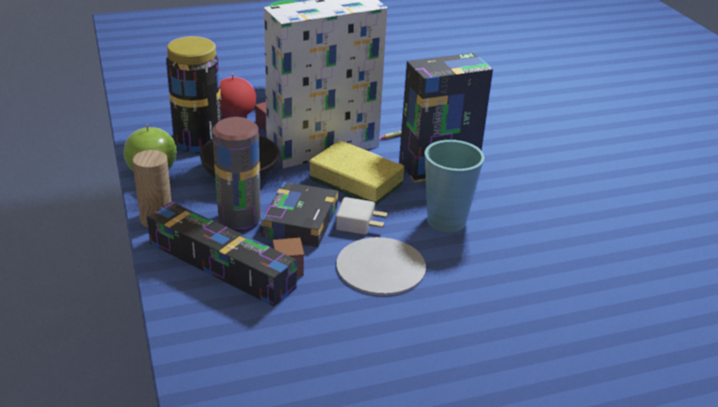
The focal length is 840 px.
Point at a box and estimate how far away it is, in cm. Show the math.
Pixel: (323, 75)
Opposite edges: (265, 84), (382, 81)
Apparent span = √((382 - 265)² + (84 - 81)²) = 117 px
Actual span ≈ 16.1 cm
Distance from the camera = focal length × actual span / apparent span = 840 × 16.1 / 117 = 115.6 cm
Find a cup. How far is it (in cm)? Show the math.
Pixel: (451, 183)
Opposite edges: (454, 141), (454, 231)
Apparent span = 231 - 141 = 90 px
Actual span ≈ 11.3 cm
Distance from the camera = focal length × actual span / apparent span = 840 × 11.3 / 90 = 105.5 cm
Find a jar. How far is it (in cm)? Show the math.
Pixel: (193, 91)
Opposite edges: (190, 36), (198, 153)
Apparent span = √((198 - 190)² + (153 - 36)²) = 117 px
Actual span ≈ 16.0 cm
Distance from the camera = focal length × actual span / apparent span = 840 × 16.0 / 117 = 114.9 cm
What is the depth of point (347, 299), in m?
0.932
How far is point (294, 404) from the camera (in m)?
0.802
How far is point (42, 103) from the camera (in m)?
2.799
